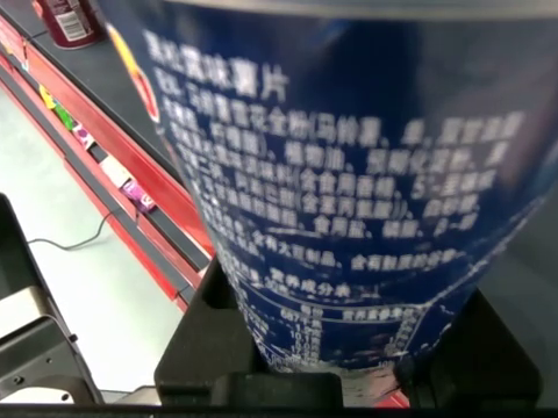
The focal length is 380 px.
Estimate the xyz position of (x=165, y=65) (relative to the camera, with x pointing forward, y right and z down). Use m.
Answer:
(0.041, -0.012, -0.015)

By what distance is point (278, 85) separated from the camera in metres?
0.037

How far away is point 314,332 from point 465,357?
0.034 metres

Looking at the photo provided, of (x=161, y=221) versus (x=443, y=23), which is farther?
(x=161, y=221)

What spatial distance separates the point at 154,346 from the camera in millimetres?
1212

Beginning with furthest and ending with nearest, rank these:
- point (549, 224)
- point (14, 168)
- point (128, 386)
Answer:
point (14, 168) > point (128, 386) > point (549, 224)

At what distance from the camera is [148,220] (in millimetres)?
862

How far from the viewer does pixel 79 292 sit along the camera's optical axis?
1.354m

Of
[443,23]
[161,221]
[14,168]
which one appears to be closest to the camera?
[443,23]

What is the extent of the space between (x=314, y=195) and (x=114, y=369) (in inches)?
53.30

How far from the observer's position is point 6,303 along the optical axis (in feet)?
1.532

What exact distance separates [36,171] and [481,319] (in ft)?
6.369

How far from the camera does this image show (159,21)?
39mm

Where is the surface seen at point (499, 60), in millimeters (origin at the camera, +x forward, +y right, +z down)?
(33, 20, -13)

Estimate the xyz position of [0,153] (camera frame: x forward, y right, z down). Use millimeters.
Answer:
(1771, -1260, -250)

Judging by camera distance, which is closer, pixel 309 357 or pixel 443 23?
pixel 443 23

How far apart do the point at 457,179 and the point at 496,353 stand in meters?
0.055

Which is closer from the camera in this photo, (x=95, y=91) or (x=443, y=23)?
(x=443, y=23)

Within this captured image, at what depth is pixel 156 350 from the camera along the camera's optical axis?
120.9cm

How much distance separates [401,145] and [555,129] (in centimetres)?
1.7

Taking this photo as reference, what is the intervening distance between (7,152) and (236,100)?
2133 millimetres

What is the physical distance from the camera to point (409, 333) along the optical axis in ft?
0.221

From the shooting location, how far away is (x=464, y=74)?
3.4 cm
